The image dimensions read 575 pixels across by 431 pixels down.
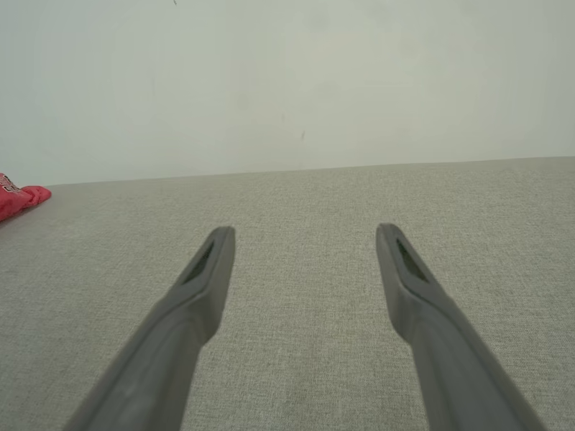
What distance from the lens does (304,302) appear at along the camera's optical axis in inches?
10.30

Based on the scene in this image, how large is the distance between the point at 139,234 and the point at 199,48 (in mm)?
412

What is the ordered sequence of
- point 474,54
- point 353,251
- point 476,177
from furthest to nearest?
1. point 474,54
2. point 476,177
3. point 353,251

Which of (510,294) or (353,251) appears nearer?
(510,294)

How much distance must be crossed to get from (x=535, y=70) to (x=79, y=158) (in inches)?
35.89

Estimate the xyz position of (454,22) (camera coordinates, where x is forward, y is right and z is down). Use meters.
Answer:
(0.538, 0.265, -0.307)

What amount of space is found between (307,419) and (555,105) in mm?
652

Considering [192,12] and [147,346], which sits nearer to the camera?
[147,346]

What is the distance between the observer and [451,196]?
35.8 cm

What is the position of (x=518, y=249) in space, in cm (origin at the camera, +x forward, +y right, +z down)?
(26.7, 18.8, 2.8)

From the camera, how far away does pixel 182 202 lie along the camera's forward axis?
1.457 ft

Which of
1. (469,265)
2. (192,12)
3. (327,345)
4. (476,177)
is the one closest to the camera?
(327,345)

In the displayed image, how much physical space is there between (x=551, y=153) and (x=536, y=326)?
1.738 feet

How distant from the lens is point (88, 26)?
2.197 feet

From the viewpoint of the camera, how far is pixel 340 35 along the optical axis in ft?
1.918

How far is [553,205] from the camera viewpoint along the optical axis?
31.5 centimetres

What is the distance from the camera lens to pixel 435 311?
7.6cm

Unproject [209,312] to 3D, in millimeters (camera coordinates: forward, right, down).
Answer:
(89, -19, 24)

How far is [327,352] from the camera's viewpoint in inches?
8.76

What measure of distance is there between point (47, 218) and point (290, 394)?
41.5 centimetres

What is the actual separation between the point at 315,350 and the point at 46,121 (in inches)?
32.29

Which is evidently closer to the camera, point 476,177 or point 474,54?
point 476,177

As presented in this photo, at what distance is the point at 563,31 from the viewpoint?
19.98 inches
